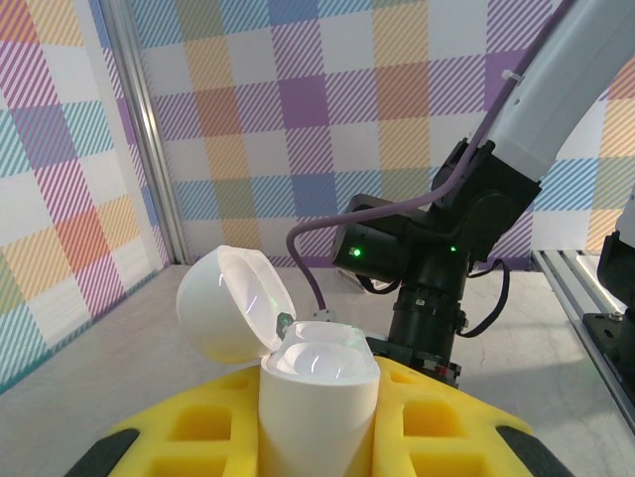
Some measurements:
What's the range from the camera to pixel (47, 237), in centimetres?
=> 60
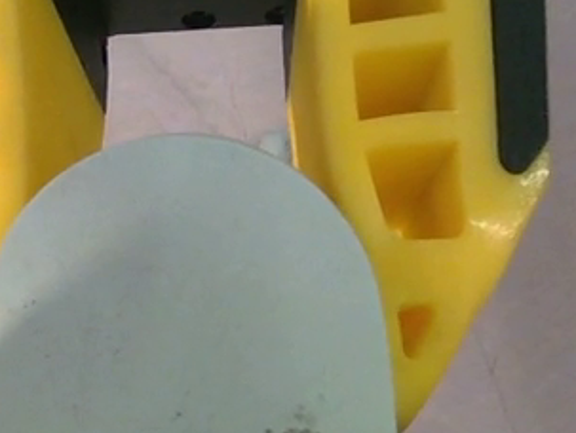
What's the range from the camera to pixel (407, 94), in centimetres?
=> 9
